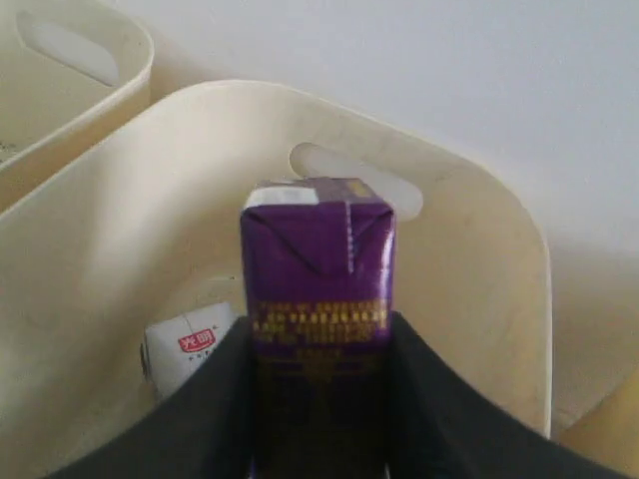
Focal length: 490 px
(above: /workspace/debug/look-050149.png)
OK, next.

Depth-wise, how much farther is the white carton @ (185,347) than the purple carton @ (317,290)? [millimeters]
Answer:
154
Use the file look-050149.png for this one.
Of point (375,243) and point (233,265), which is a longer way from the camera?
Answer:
point (233,265)
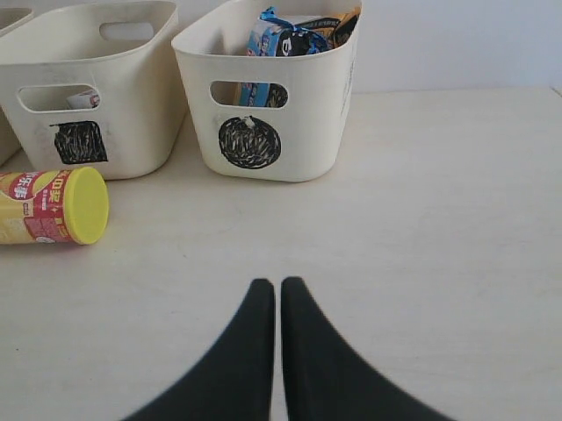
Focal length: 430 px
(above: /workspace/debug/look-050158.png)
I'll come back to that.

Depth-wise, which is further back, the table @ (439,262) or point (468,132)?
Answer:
point (468,132)
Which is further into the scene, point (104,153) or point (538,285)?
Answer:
point (104,153)
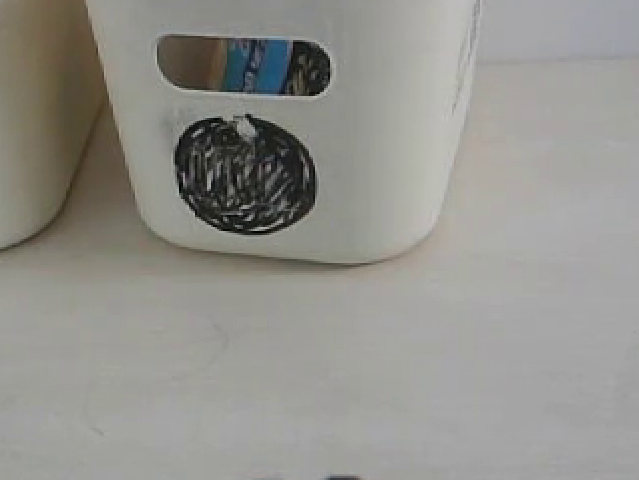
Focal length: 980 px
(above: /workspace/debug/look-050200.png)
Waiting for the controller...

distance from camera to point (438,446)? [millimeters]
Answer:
369
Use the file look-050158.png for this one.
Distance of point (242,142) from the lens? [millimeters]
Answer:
446
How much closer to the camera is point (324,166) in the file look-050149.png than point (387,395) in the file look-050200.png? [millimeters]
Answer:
116
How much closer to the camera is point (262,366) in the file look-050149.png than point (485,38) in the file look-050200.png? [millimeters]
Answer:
570
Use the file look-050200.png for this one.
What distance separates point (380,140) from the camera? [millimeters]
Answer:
426
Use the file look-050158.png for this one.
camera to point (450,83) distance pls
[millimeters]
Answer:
645
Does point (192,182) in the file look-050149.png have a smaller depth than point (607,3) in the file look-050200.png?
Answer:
yes
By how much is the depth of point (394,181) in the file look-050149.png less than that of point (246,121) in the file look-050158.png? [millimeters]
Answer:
161
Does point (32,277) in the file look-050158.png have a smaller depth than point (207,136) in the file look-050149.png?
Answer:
no
